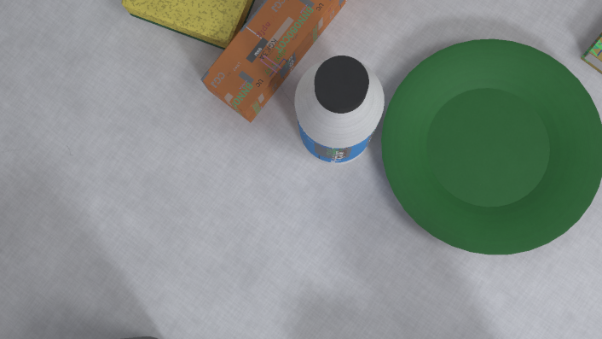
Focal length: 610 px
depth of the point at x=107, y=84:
49.2 cm
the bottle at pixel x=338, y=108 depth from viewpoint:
33.6 cm
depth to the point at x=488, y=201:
46.8 cm
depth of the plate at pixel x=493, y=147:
47.2 cm
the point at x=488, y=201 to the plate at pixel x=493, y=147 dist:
4.1 cm
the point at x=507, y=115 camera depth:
47.5 cm
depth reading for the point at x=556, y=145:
46.9 cm
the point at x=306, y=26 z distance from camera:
45.6 cm
